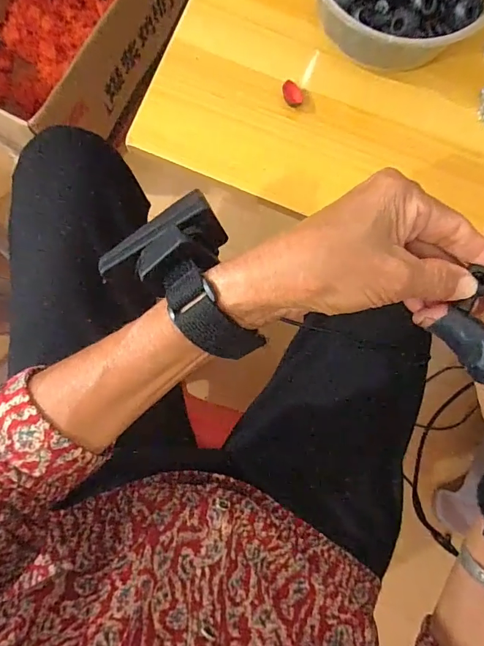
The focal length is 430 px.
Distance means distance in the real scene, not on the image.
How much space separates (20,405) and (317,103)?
0.974ft

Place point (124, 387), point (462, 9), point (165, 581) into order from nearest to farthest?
point (124, 387) → point (165, 581) → point (462, 9)

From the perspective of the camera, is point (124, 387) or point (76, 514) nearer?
point (124, 387)

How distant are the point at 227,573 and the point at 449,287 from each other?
0.762 ft

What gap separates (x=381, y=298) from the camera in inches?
8.17

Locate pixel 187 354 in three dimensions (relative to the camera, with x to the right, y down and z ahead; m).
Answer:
(-0.029, 0.017, 0.233)

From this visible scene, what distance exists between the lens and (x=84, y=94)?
2.225ft

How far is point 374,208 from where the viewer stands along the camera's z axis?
203mm

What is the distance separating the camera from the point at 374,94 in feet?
1.105

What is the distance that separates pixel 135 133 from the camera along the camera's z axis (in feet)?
1.076

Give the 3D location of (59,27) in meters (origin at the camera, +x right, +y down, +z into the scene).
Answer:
(-0.352, -0.569, 0.825)

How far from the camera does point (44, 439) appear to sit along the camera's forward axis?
0.762ft

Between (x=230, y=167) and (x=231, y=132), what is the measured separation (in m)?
0.027

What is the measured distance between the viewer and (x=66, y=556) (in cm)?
31.1

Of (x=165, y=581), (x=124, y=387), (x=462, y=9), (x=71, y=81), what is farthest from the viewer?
(x=71, y=81)

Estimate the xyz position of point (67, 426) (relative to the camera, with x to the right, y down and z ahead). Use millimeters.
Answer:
(-95, 56, 234)

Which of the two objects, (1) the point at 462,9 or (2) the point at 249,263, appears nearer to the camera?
(2) the point at 249,263

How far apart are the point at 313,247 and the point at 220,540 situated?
216 millimetres

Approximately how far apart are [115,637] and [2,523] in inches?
3.64

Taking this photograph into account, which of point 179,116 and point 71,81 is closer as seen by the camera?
point 179,116

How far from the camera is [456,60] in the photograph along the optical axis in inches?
13.45

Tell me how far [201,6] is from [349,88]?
0.443 feet

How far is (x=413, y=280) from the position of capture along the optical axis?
207 mm
